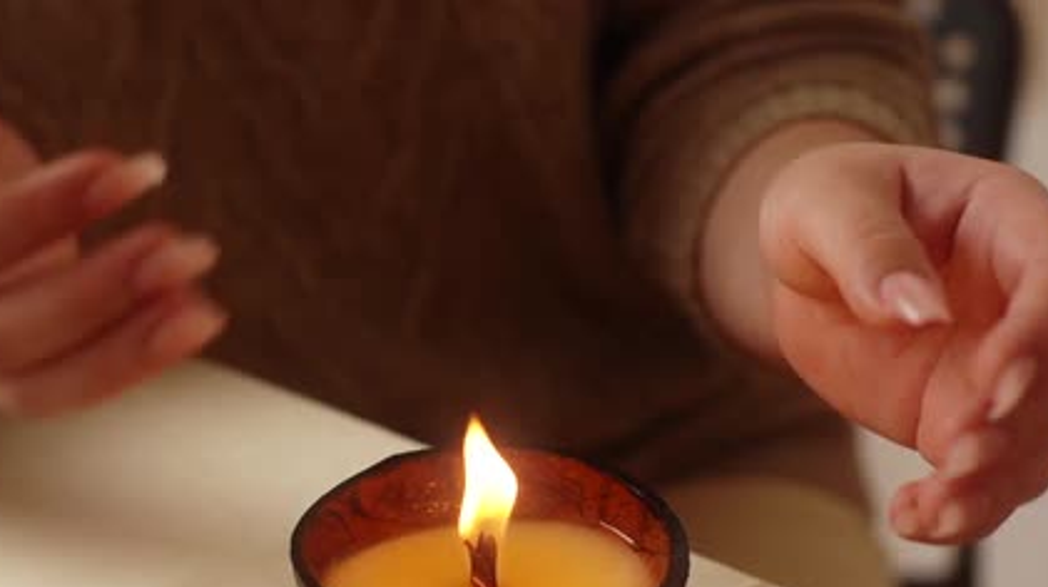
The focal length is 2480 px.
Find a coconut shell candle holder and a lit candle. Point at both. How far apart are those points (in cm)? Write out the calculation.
Coconut shell candle holder: pixel (491, 583), depth ~ 72.2 cm
Lit candle: pixel (496, 573), depth ~ 72.5 cm
Offset in the image plane ~ 0.3 cm
Depth offset = 72.5 - 72.2 = 0.3 cm
Distance = sqrt(offset in the image plane**2 + depth offset**2) = sqrt(0.3**2 + 0.3**2) = 0.4 cm
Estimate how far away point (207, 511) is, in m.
0.850
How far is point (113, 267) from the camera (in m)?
0.779
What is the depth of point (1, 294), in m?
0.799
